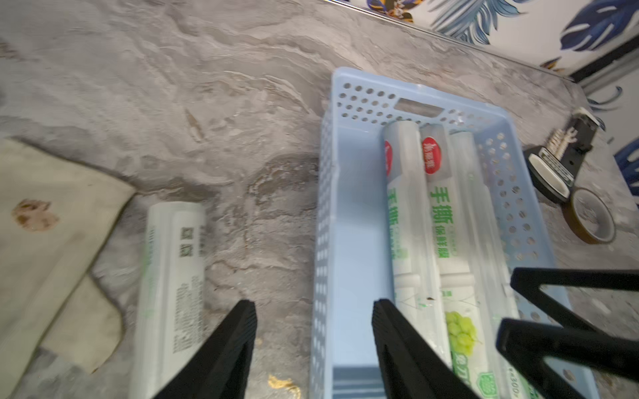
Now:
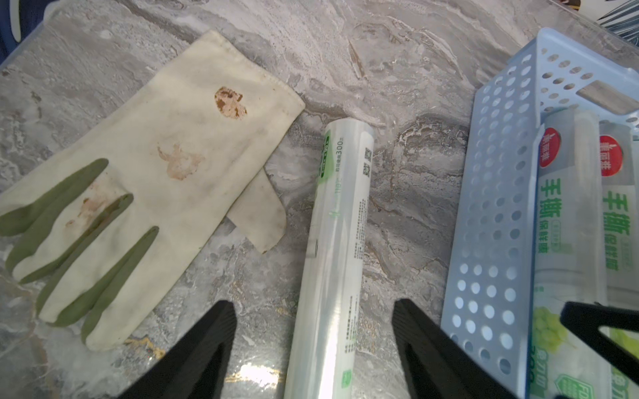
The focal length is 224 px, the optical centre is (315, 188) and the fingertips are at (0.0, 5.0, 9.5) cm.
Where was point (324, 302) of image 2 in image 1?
out of view
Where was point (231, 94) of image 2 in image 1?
[35, 206]
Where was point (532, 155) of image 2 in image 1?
[333, 186]
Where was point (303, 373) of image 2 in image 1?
out of view
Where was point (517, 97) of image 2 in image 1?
[329, 131]
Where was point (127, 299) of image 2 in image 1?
out of view
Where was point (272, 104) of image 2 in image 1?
[89, 202]
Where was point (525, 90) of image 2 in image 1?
[330, 123]
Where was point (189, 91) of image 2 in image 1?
out of view
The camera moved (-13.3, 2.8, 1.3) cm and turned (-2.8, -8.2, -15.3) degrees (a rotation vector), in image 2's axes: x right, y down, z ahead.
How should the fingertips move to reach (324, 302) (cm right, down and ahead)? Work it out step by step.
In image 1: out of view, so can't triangulate
Estimated depth ≈ 16.0 cm
Right of the camera ≈ 0.7 cm
Down from the camera ≈ 7.6 cm
From the fingertips = (right, down, depth) - fingertips = (0.7, 7.6, 16.0) - (0.0, 5.0, 9.5) = (0.7, 2.6, 6.5) cm
Is that point where the fingertips would close? no
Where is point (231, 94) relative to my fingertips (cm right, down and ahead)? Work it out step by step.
In image 1: (35, 206)
Lens distortion: small
Without the rotation = (35, 206) rotated by (2.8, 8.2, 15.3) degrees = (109, 133)
Parallax in x = 109 - 231 = -122 px
Pixels from centre = 109 - 315 = -206 px
Depth = (focal length * move right - pixels from centre * move ahead) / parallax = (224 * (-13.3) - (-206) * 1.3) / (-122) = (-2979.2 - (-267.8)) / (-122) = -2711.4 / (-122) = 22.2 cm
Right of the camera ≈ -8.3 cm
Down from the camera ≈ -8.7 cm
From the fingertips = (right, down, depth) - fingertips = (-8.3, -8.7, 22.2) - (0.0, 5.0, 9.5) = (-8.3, -13.7, 12.7) cm
Is that point where the fingertips would close? no
